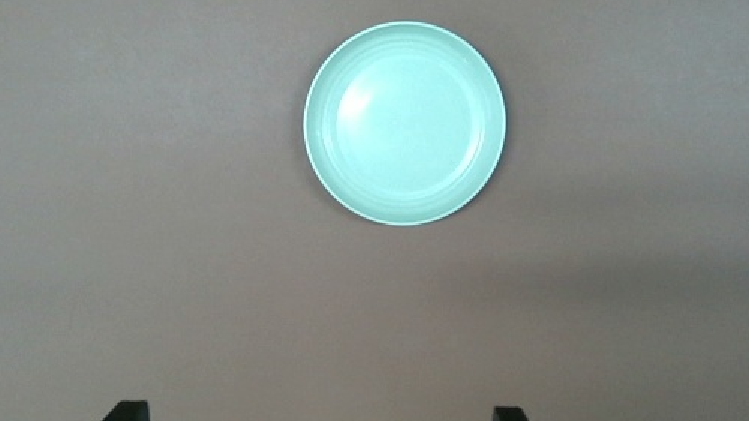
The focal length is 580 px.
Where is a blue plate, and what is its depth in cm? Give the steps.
Position in the image: (405, 117)
Edges: (304, 123), (505, 123)
Apparent span = 505 - 304 = 201 px
Actual span ~ 19.8 cm
Distance = focal length * actual span / apparent span = 580 * 19.8 / 201 = 57.1 cm
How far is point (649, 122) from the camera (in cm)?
58.3
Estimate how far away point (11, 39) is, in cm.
61.5
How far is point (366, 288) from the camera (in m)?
0.630
